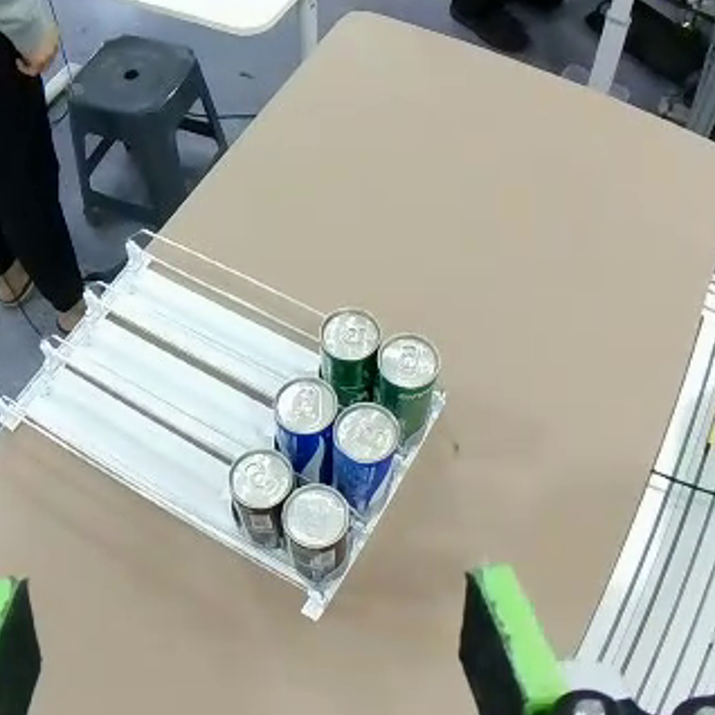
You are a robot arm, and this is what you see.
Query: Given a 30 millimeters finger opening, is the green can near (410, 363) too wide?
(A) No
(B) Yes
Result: (B) Yes
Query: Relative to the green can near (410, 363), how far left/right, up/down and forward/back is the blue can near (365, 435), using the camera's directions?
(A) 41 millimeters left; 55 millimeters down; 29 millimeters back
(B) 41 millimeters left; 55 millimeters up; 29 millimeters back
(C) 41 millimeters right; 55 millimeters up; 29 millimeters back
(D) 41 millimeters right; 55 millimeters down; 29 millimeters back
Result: (A) 41 millimeters left; 55 millimeters down; 29 millimeters back
